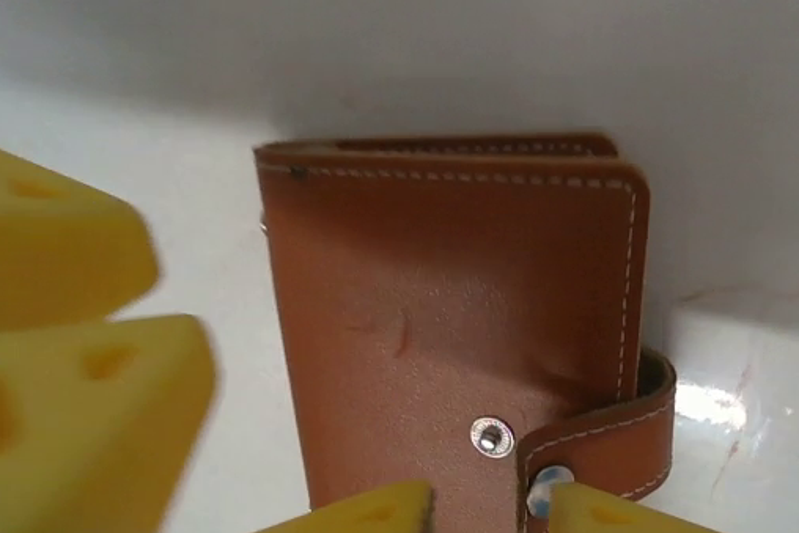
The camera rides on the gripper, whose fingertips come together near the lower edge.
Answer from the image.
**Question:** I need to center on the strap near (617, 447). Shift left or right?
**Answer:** Right for the strap near (617, 447).

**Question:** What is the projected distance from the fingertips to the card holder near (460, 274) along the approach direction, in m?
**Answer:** It's 0.031 m.

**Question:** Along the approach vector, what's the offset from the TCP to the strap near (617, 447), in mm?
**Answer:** Still 15 mm.

